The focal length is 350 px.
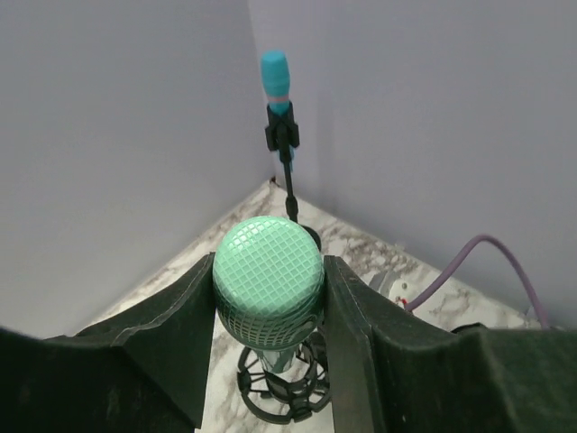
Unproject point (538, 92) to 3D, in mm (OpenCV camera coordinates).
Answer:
(318, -165, 449)

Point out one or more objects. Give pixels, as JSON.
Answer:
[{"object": "green mesh-headed microphone", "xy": [269, 287]}]

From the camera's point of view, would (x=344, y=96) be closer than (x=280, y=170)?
Yes

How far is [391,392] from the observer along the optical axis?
57 mm

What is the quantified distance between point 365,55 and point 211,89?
304 mm

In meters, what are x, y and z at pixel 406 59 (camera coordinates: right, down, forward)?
(0.178, -0.248, 0.540)

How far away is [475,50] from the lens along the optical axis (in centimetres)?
46.8

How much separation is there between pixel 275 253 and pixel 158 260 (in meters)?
0.732

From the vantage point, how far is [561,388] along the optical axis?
1.21 inches

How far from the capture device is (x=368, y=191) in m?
0.779

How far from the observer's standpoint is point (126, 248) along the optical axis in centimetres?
71.0

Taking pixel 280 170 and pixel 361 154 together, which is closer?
pixel 361 154

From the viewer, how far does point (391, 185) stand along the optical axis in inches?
28.36

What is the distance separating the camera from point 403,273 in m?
0.730

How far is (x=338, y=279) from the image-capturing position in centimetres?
11.3

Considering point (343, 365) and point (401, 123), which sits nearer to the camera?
point (343, 365)

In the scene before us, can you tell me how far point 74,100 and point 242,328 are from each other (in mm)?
543

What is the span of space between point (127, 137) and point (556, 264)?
2.483 ft
